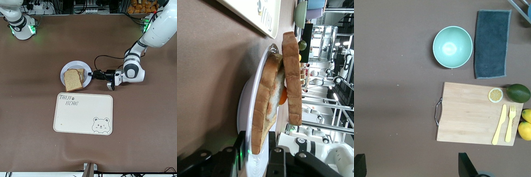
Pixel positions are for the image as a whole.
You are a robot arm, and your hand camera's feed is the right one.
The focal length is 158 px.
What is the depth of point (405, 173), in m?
0.660
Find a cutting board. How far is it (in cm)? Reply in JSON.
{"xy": [473, 114], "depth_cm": 61.8}
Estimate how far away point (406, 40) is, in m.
0.549
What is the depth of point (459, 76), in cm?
59.0
